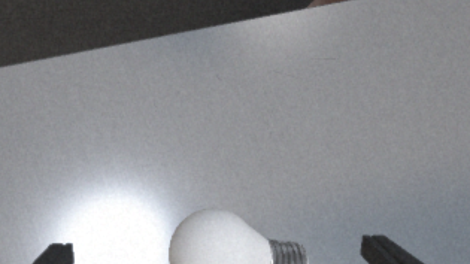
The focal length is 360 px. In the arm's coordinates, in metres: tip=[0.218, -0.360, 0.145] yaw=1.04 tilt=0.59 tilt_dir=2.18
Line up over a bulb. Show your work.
Bulb: pixel (230, 255)
Going straight down, the gripper lands at: (150, 249)
Error right in the image ≈ 0.034 m
Error up in the image ≈ -0.004 m
Image right, in the arm's axes = (cos(yaw), sin(yaw)) = (cos(1.04), sin(1.04)) = (0.506, 0.862)
Image up, in the arm's axes = (-sin(yaw), cos(yaw)) = (-0.862, 0.506)
Move = error right * image right + error up * image up = 0.034 * (0.506, 0.862) + (-0.004) * (-0.862, 0.506) = (0.021, 0.027) m
New position = tip + move = (0.218, -0.360) + (0.021, 0.027) = (0.239, -0.333) m
Distance to move = sqrt(0.021^2 + 0.027^2) = 0.034 m
Lined up to begin with (within 0.02 m)? 0.034 >= 0.02, so no
